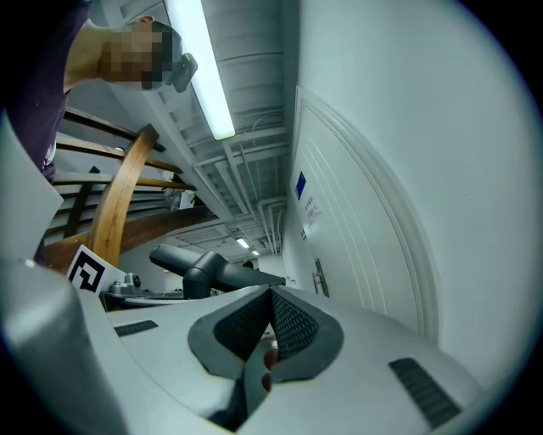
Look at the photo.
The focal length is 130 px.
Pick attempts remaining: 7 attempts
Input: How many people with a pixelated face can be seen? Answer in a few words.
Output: One person
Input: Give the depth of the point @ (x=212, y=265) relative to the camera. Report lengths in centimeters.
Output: 19.0 cm
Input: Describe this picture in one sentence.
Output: A fisheye view from a gripper shows its dark ridged jaws in an indoor space with a white door on the right, curved wooden beams on the left, and a person with a pixelated face leaning in at the upper left.
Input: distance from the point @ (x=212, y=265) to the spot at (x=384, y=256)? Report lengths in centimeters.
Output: 55.6 cm
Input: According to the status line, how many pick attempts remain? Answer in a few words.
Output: 7 attempts
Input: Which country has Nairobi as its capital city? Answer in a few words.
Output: Kenya
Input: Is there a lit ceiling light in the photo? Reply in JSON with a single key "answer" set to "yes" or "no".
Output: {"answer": "yes"}
